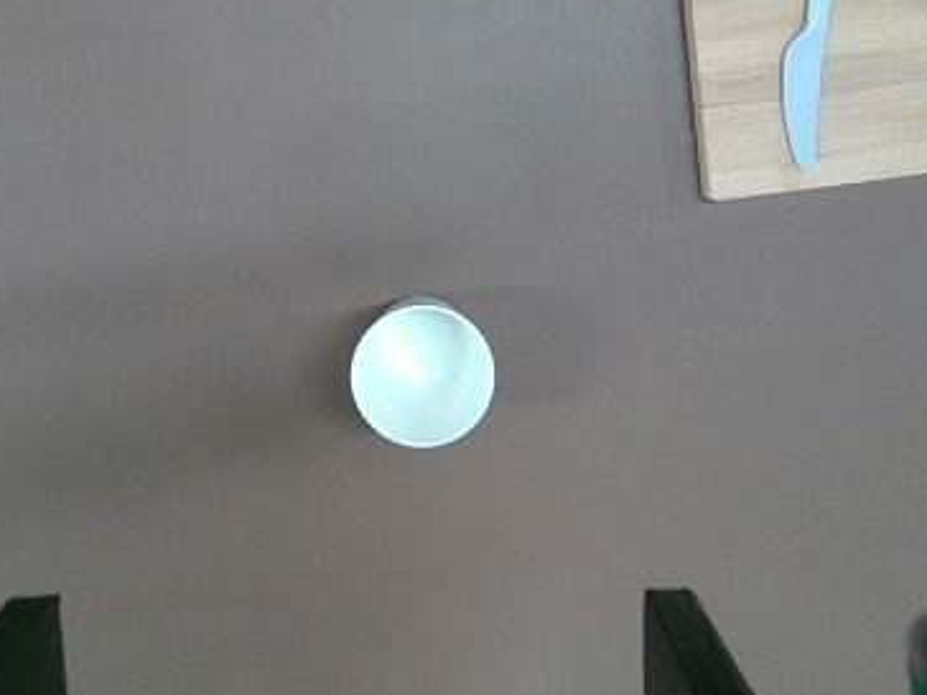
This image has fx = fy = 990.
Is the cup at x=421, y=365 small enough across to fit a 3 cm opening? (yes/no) no
